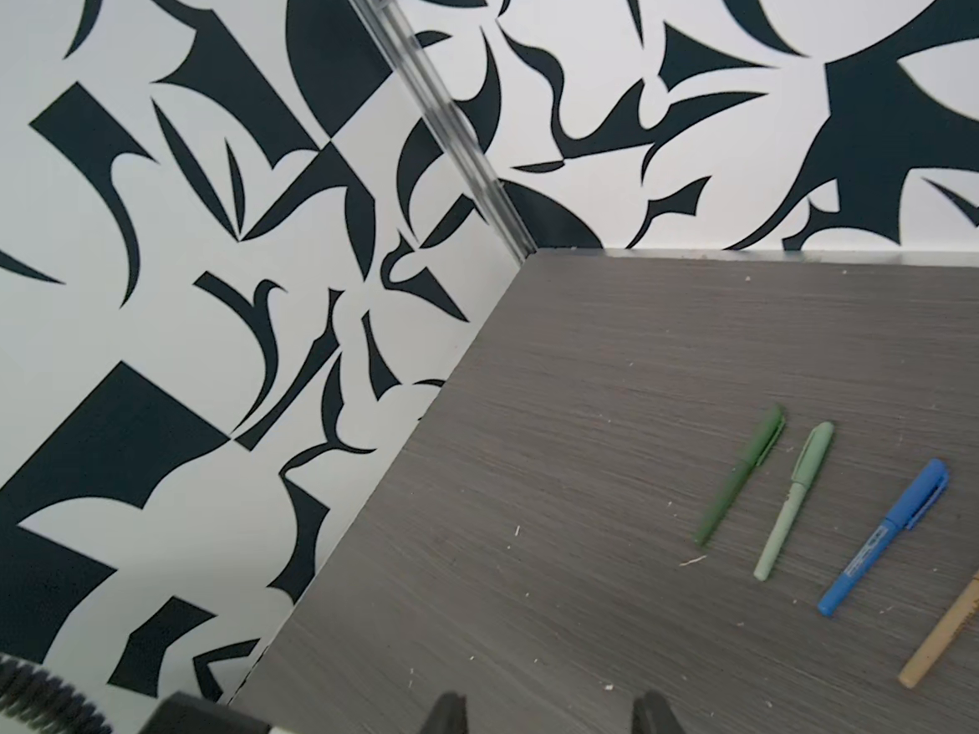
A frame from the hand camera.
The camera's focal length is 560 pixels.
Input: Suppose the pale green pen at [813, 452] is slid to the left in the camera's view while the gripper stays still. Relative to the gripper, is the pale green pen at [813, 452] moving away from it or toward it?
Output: toward it
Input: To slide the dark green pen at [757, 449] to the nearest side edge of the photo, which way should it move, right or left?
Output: right
